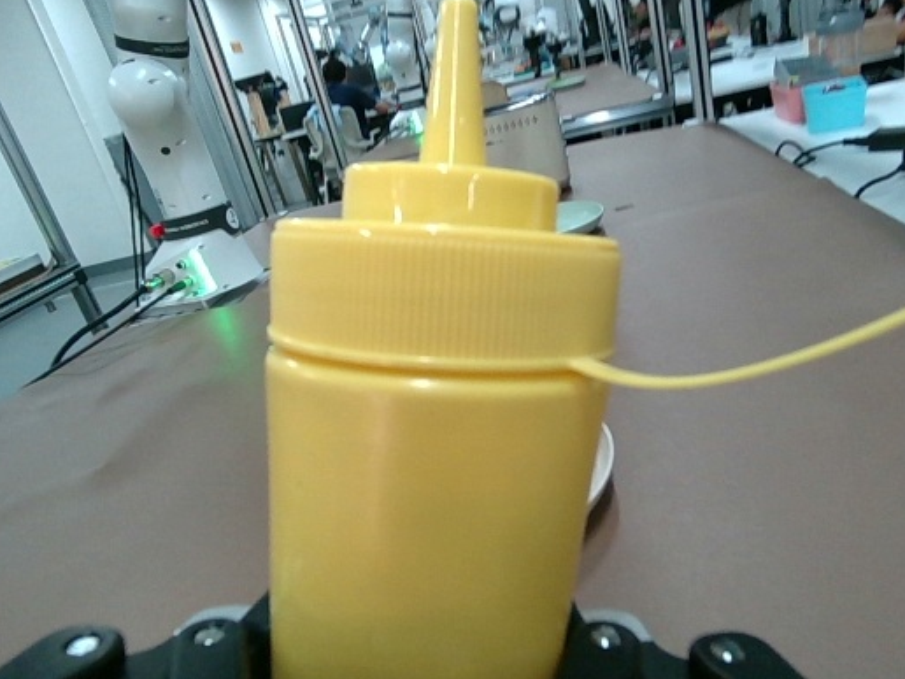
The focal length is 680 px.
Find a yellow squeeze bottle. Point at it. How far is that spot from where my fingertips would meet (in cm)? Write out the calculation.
Where the fingertips would meet: at (431, 578), depth ~ 16.4 cm
Yellow squeeze bottle: at (434, 425), depth ~ 7.9 cm
Forward = object depth - fingertip depth = 7.9 - 16.4 = -8.5 cm
Right of the fingertips ~ 0.6 cm
Down from the fingertips ~ -4.9 cm
Distance = sqrt(forward**2 + right**2 + down**2) = sqrt((-8.5)**2 + 0.6**2 + (-4.9)**2) = 9.8 cm
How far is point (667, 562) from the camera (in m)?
0.382
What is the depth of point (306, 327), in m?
0.083
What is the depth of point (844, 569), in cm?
34.8
